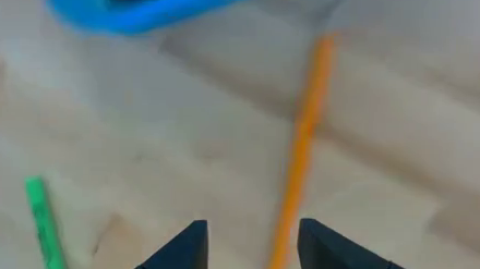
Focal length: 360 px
Question: How far is the green pen from the tool's pointing line, up or down, in the wrist camera image in cm?
Answer: 5.7 down

Question: To have my jaws aim straight at the orange pencil, which way in my camera view: up or down?
Answer: up

